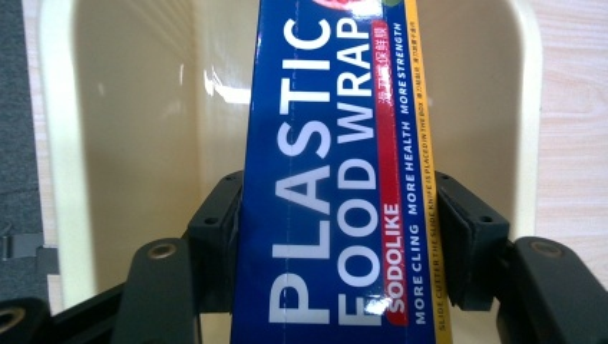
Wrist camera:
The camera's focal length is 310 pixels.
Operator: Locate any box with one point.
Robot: (330,178)
